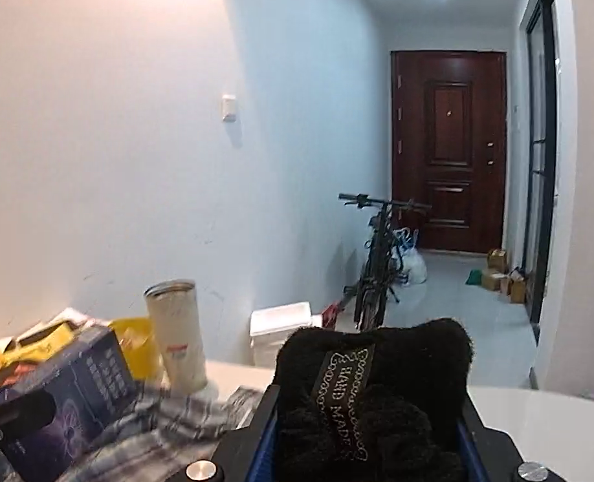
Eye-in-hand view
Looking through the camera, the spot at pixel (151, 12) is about 0.991 meters away.
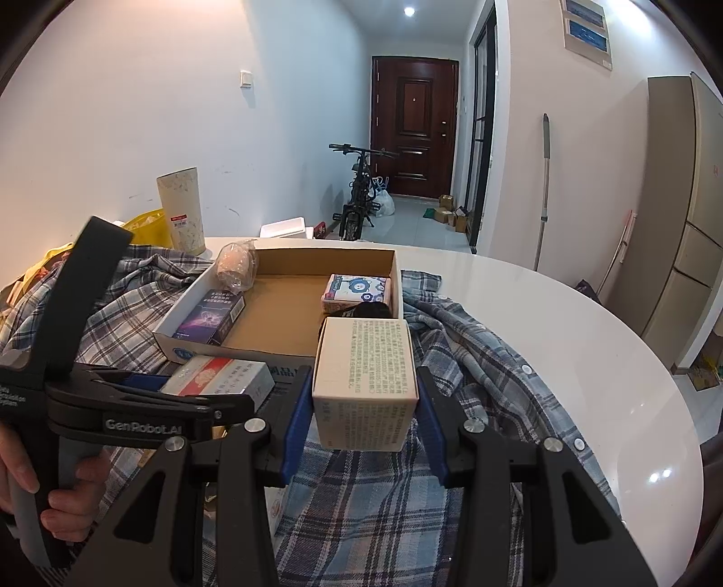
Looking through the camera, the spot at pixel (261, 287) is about 0.350 meters away.
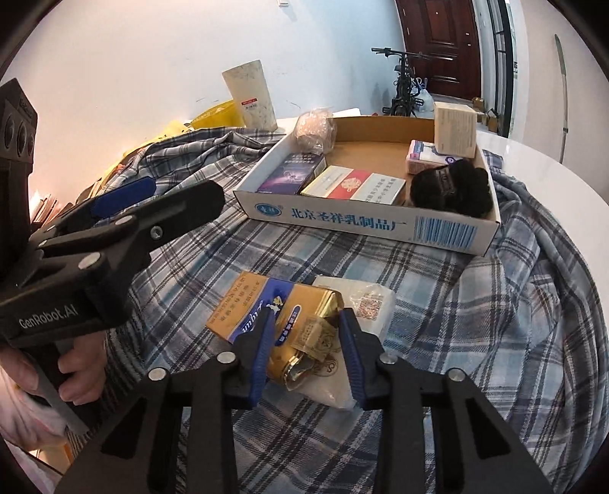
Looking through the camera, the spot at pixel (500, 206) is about 0.166 meters away.
